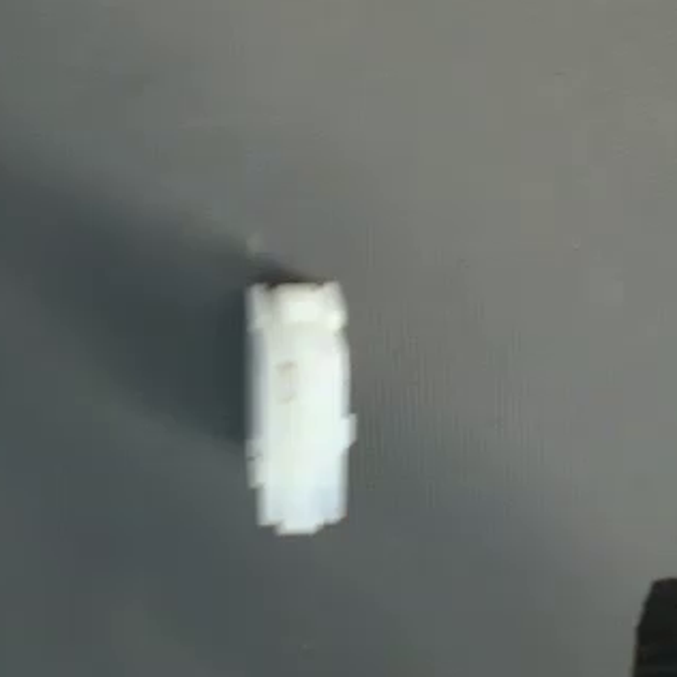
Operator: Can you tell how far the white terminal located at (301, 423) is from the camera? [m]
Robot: I'd estimate 0.161 m.
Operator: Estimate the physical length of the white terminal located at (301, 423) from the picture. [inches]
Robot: Best guess, 1.2 in.
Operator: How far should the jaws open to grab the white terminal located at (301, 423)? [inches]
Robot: 0.5 in wide.
